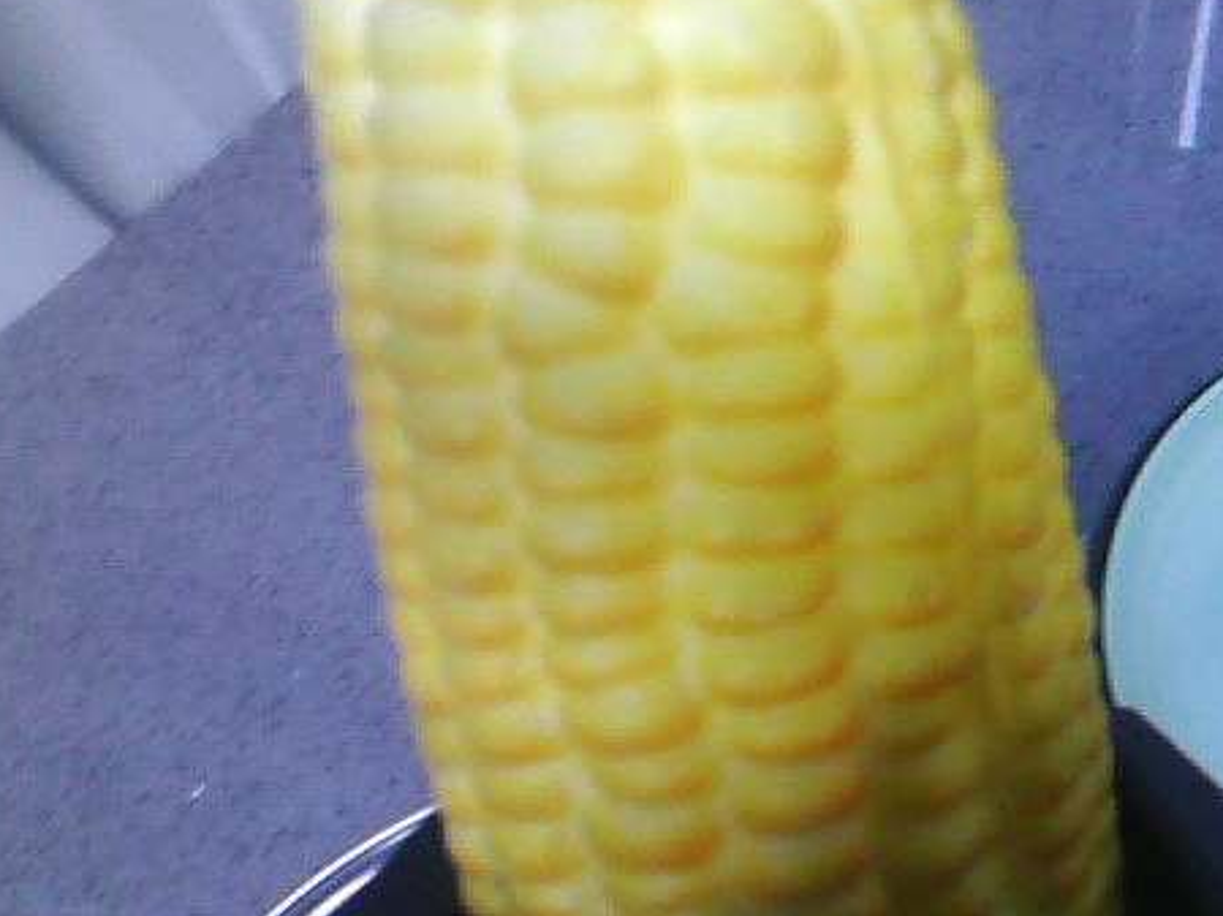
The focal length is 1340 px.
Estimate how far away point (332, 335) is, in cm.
48.3
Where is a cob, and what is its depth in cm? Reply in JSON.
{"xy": [718, 501], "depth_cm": 7.6}
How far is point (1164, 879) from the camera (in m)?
0.091
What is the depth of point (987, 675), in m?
0.084
